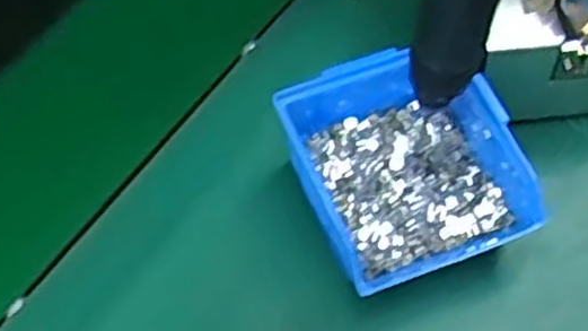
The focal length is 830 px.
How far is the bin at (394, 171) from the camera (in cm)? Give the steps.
Endpoints: (360, 57), (450, 266)
Actual size ≈ 13.9 cm
Size in pixels = sqrt((450 - 360)^2 + (266 - 57)^2) = 228 px
Depth = focal length * actual size / size in pixels = 830 * 13.9 / 228 = 50.6 cm
